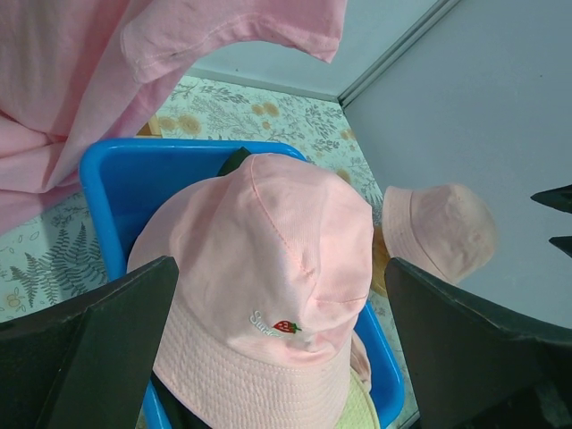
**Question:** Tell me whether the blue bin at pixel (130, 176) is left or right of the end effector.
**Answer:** Left.

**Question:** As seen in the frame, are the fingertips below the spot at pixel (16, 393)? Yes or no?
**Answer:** No.

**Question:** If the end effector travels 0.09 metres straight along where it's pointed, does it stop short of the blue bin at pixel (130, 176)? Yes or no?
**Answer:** Yes.

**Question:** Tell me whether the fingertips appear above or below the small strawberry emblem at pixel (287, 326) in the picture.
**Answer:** Above.

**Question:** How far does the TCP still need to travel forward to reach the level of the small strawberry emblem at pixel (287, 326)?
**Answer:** 0.5 inches.

